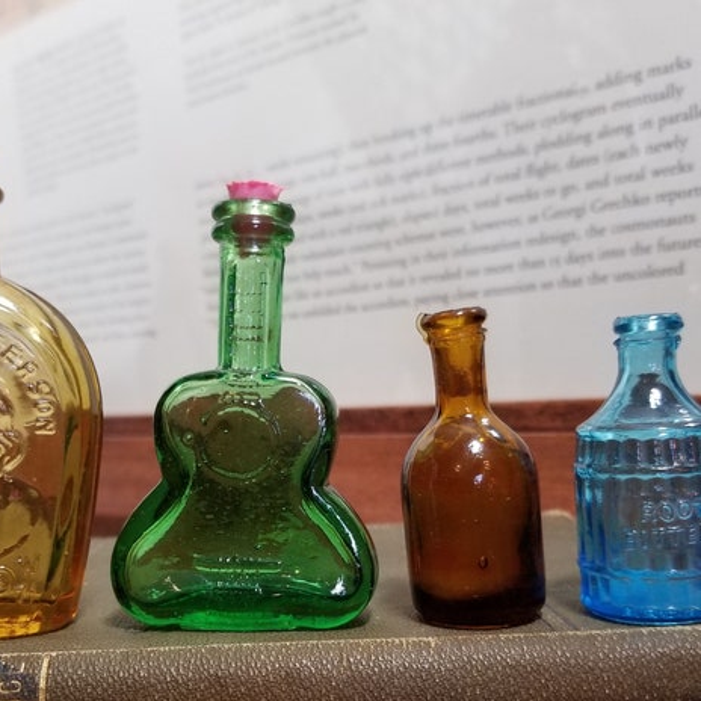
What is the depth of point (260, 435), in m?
0.200
